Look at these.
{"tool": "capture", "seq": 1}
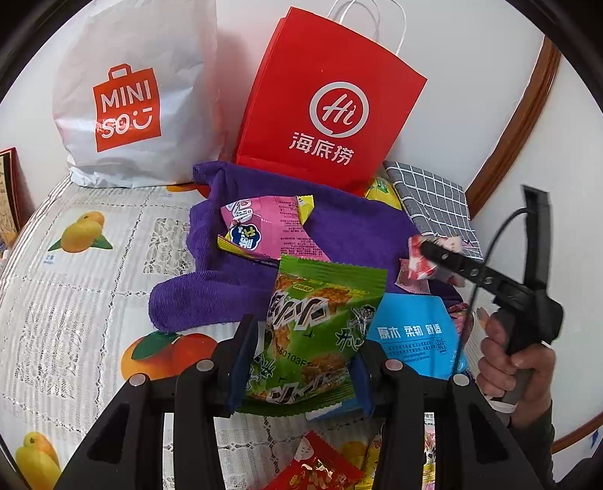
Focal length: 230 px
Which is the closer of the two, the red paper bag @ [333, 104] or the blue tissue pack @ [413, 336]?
blue tissue pack
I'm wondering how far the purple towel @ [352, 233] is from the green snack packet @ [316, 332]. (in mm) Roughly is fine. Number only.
276
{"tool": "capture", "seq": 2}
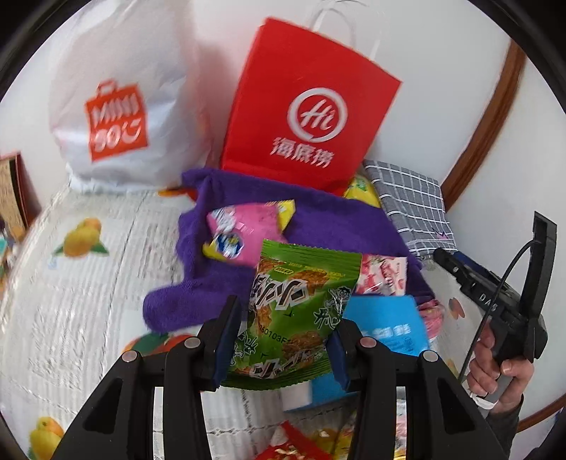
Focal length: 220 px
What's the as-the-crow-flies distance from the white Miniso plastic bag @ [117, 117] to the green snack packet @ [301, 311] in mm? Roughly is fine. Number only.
282
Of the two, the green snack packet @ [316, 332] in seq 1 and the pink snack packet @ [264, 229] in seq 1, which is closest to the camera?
green snack packet
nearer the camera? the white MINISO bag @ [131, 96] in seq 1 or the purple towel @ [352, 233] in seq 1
white MINISO bag
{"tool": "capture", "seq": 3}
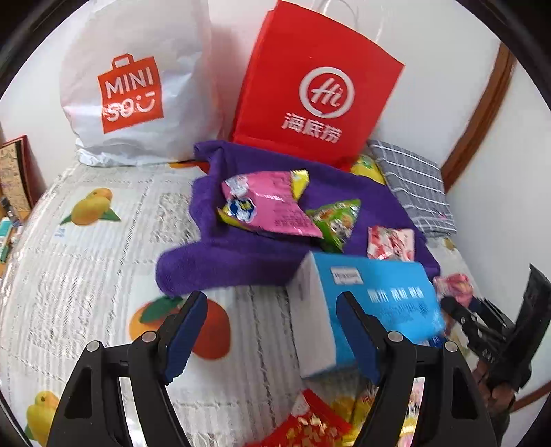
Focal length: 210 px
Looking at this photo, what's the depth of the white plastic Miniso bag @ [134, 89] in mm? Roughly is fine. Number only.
165
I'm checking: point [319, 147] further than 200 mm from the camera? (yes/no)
Yes.
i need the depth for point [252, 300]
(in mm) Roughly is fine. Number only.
179
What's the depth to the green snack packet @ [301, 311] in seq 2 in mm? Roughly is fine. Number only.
80
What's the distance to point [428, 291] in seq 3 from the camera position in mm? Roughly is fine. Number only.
168
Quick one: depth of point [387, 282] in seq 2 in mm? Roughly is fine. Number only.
257
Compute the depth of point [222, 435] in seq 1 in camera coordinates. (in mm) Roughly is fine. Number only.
108
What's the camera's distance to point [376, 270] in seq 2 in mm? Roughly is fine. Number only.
270
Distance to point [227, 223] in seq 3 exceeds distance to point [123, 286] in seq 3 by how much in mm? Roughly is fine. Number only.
64
